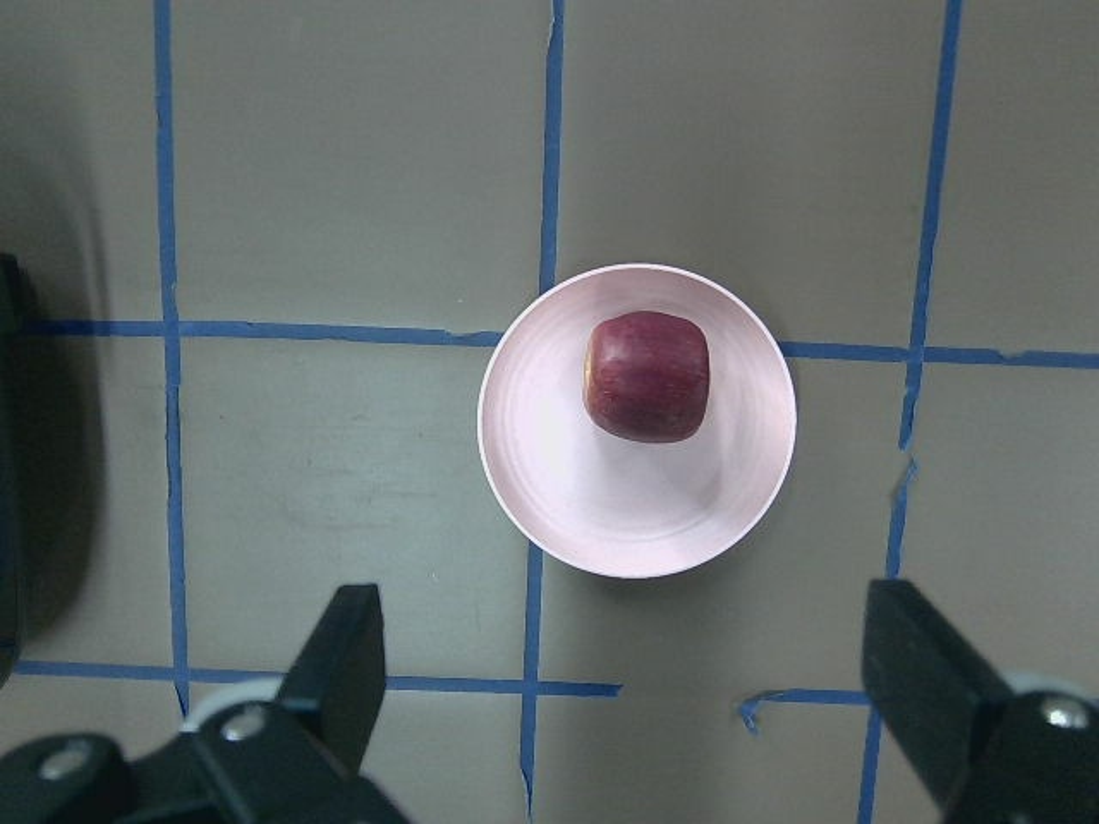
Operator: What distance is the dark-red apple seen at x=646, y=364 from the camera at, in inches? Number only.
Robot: 17.2
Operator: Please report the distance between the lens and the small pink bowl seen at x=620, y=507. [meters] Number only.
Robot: 0.525
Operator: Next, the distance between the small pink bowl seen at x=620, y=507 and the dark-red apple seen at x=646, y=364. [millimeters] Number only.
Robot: 126
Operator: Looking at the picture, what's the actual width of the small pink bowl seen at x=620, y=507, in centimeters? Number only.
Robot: 19.5
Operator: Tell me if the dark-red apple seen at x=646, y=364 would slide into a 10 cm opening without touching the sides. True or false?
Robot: True
